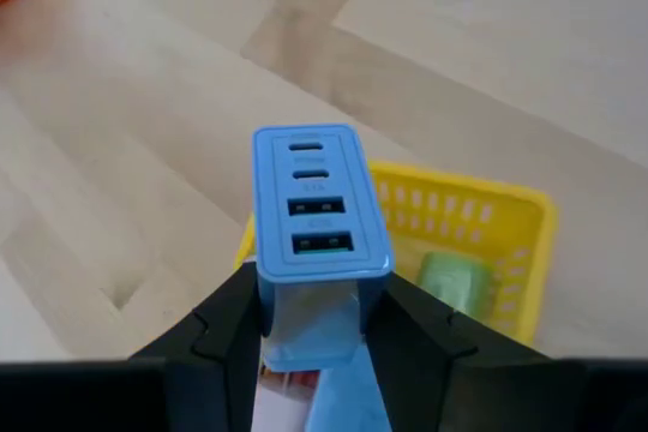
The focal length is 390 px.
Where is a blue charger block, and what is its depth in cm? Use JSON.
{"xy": [324, 252], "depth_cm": 7.9}
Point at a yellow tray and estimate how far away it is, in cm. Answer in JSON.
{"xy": [485, 220], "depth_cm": 16.5}
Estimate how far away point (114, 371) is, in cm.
3.4
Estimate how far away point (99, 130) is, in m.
0.304
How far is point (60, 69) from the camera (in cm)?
34.1
